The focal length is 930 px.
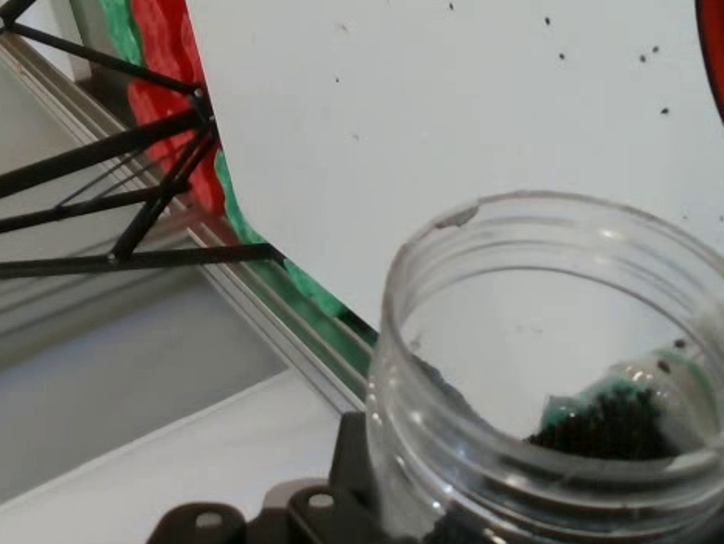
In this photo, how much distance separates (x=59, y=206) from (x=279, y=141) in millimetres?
427

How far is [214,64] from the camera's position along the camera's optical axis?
755 millimetres

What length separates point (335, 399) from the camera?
86.8cm

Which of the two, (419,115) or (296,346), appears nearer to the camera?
(419,115)

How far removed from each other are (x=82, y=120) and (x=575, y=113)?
4.305ft

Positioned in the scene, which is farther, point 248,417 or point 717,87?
point 248,417

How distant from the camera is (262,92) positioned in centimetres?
68.6

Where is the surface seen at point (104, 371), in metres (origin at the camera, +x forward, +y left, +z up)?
(1.034, 0.286, -0.111)

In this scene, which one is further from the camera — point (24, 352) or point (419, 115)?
point (24, 352)

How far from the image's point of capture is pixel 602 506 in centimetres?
13.3

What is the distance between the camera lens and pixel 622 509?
133 mm

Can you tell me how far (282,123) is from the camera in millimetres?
675

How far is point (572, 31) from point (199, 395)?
27.22 inches

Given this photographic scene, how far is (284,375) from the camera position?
0.983m

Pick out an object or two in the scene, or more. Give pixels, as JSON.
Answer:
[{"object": "jar", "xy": [565, 372]}]

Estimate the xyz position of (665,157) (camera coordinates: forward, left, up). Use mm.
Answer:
(353, -112, 42)

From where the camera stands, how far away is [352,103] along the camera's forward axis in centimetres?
56.4

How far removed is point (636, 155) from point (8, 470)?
29.60 inches
